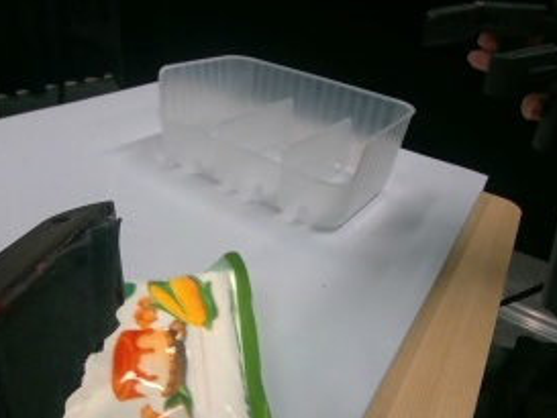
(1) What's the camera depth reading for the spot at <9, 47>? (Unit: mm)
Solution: approximately 2144 mm
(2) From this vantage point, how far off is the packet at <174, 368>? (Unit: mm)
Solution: approximately 206 mm
